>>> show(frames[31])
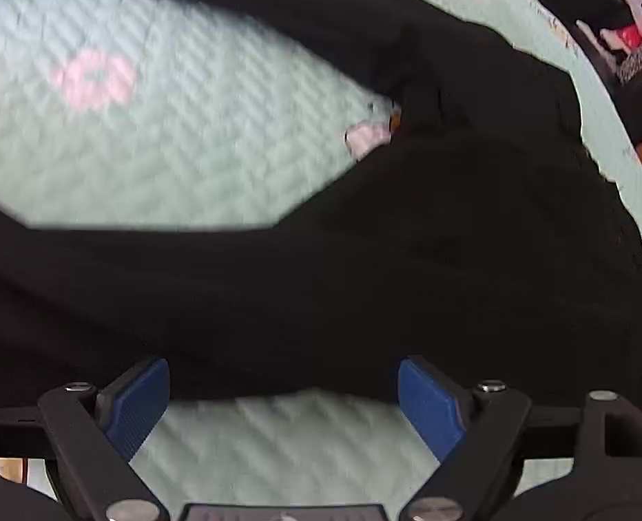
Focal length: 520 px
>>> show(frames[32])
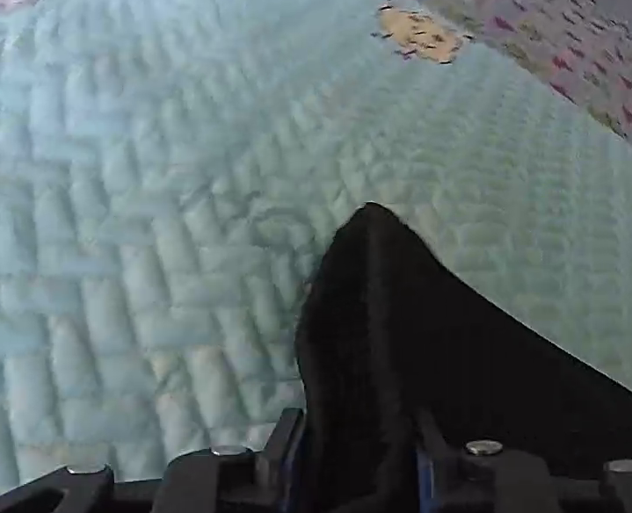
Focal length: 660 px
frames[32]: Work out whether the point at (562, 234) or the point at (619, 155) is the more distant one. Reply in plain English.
The point at (619, 155) lies farther out.

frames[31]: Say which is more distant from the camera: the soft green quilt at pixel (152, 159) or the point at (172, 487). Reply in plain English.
The soft green quilt at pixel (152, 159), it's more distant.

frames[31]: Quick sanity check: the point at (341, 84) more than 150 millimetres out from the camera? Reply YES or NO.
YES

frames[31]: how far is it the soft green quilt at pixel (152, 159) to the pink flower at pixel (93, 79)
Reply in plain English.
Straight line: 65 millimetres.

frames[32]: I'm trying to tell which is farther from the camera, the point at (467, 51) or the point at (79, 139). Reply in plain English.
I think the point at (467, 51).

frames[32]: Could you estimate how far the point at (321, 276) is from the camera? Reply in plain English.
Depth: 251 millimetres.

